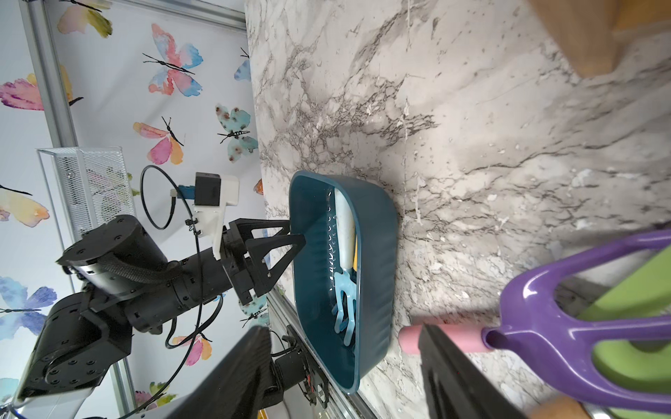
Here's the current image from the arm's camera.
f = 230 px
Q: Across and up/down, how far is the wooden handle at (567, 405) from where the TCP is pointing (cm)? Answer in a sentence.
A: To face the wooden handle at (567, 405) head-on, the hand should translate 14.0 centimetres right and 8.2 centimetres down.
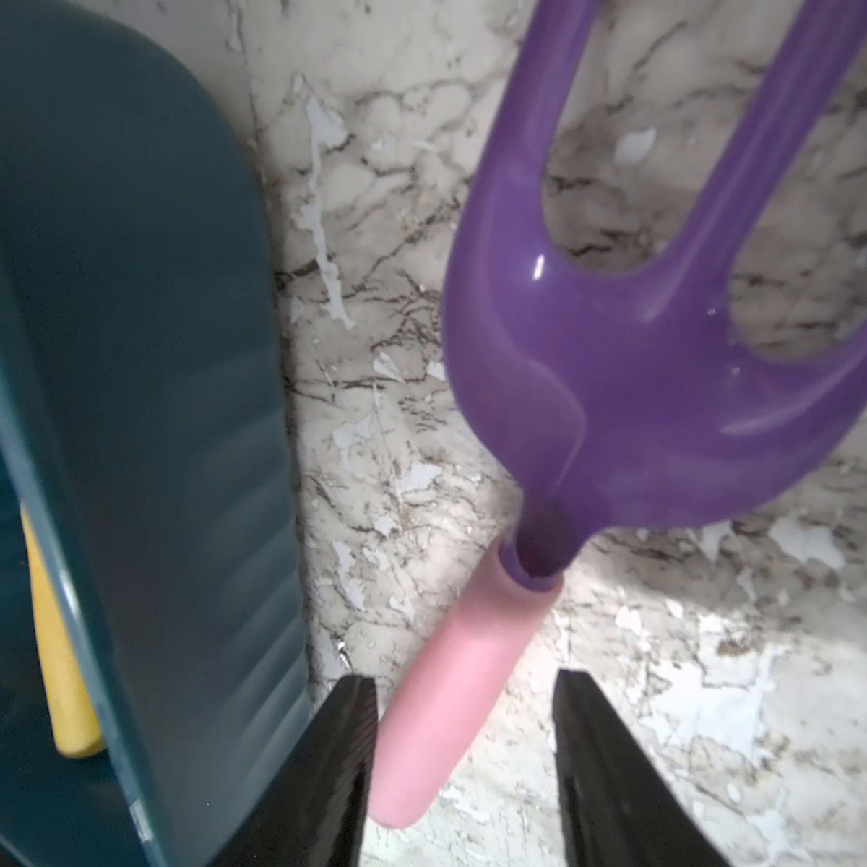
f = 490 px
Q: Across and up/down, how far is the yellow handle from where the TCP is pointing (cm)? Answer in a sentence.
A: To face the yellow handle head-on, the hand should translate 14.6 centimetres left and 9.2 centimetres down.
